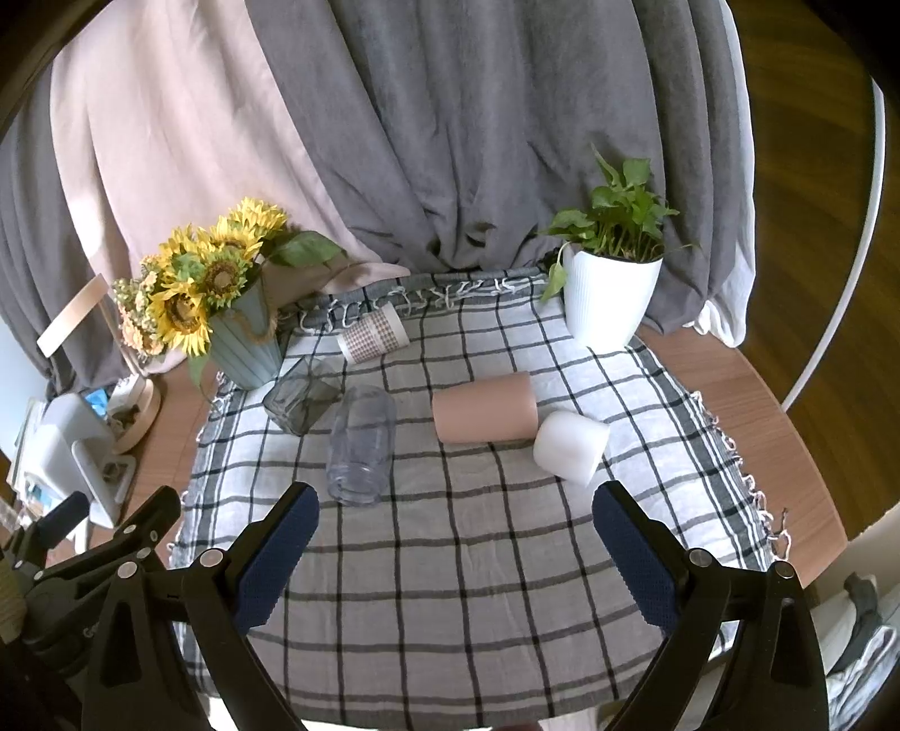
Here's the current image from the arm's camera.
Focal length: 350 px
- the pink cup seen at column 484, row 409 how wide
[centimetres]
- Around 6.7 cm across.
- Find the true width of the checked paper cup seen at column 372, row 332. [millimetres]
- Probably around 61 mm.
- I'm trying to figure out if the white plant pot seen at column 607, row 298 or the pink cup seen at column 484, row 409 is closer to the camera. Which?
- Looks like the pink cup.
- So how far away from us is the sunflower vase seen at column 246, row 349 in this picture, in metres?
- Roughly 0.442 m from the viewpoint.
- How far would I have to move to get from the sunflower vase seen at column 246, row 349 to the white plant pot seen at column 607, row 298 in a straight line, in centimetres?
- Around 50.7 cm, point to point.
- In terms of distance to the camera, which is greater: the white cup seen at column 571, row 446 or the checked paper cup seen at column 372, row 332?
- The checked paper cup.
